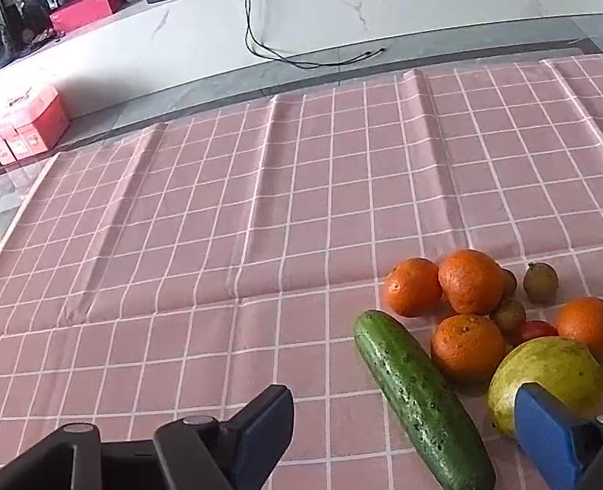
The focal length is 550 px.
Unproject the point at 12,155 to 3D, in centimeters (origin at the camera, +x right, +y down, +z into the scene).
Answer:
(-110.1, -33.7, 186.0)

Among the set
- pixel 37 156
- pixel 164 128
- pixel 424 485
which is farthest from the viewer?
pixel 37 156

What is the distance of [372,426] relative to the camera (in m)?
0.337

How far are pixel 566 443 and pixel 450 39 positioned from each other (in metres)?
1.740

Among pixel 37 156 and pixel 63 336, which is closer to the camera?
pixel 63 336

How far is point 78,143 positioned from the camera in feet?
5.910

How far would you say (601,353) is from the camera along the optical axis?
0.989 ft

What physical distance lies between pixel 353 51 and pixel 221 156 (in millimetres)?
1239

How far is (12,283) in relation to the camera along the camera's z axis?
57.4 cm

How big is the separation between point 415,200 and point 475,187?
56 mm

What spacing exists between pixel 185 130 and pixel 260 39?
3.864 ft

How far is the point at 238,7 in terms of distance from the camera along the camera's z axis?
66.01 inches

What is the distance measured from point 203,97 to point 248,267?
1.404 metres

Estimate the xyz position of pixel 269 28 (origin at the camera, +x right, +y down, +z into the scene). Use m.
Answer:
(-0.124, -0.711, 1.728)

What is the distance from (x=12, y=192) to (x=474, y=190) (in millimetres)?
1751

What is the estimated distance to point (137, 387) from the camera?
1.360 feet

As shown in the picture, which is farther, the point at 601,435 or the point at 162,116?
the point at 162,116

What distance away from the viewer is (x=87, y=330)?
1.562 ft

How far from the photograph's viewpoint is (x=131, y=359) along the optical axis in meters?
0.437

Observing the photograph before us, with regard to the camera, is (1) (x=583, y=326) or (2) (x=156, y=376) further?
(2) (x=156, y=376)

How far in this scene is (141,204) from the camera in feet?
1.983

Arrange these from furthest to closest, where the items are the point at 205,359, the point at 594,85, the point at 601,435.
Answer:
the point at 594,85 → the point at 205,359 → the point at 601,435

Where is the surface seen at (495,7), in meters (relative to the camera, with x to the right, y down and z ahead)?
(0.609, -0.795, 1.618)
